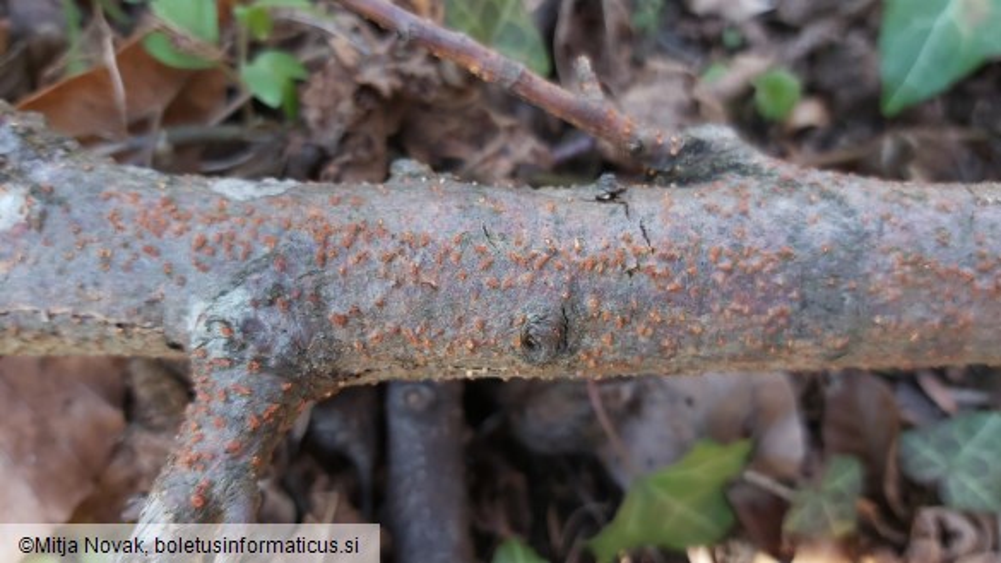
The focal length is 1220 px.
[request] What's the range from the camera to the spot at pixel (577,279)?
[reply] It's 187 mm away.
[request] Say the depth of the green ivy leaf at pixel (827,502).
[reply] About 237 mm.
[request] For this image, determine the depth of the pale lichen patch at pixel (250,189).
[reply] The camera is 194 mm from the pale lichen patch at pixel (250,189).
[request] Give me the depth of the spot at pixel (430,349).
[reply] About 188 mm.
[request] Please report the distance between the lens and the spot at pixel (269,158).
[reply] It's roughly 248 mm from the lens.
